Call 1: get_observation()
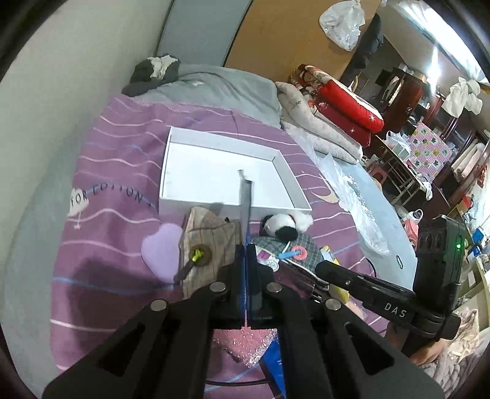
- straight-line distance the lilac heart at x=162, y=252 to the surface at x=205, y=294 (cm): 15.4
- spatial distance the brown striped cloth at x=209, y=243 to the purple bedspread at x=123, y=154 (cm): 21.6
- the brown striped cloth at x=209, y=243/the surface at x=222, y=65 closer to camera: brown striped cloth at x=209, y=243
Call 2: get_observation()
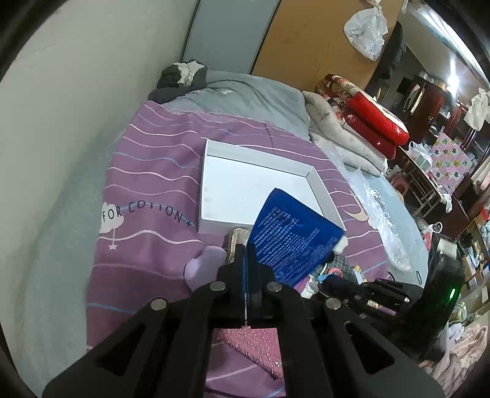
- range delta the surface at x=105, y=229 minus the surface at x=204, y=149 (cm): -17.2
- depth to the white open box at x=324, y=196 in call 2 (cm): 37.7
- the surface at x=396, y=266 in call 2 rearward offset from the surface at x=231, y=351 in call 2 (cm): 29.4
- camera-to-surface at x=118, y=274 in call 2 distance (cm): 14.6
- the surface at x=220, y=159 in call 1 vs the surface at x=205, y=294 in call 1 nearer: surface at x=205, y=294 in call 1
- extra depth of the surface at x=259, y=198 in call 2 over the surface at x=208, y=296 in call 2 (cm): 27.2
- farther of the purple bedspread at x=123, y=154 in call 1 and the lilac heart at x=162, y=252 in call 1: purple bedspread
